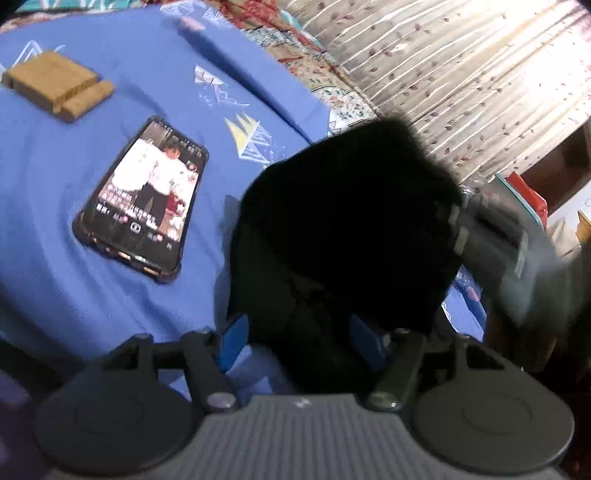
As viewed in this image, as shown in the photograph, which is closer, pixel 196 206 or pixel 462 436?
pixel 462 436

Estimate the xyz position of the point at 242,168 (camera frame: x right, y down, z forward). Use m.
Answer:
(-0.070, -0.099, 0.302)

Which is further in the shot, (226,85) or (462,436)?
(226,85)

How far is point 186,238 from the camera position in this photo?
19.2cm

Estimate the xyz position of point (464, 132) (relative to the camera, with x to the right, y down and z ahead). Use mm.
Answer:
(904, -683, 1248)

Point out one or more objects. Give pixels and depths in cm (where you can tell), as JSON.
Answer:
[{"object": "phone", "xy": [142, 199], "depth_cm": 16.4}, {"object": "bed", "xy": [55, 288]}, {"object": "wooden stand", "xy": [55, 87]}, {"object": "pants", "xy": [344, 229]}]

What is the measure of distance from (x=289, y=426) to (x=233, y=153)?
309mm

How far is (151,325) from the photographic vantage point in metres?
0.14

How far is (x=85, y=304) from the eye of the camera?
0.11 metres

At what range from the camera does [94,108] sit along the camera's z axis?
6.97 inches

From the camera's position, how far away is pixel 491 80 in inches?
39.72

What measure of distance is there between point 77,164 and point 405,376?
0.746 ft

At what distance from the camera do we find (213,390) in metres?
0.06

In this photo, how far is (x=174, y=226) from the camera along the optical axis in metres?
0.18

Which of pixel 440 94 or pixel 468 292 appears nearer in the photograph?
pixel 468 292

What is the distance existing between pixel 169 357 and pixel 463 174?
1744 millimetres

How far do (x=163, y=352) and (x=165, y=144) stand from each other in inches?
7.77

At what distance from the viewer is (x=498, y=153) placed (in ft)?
4.16
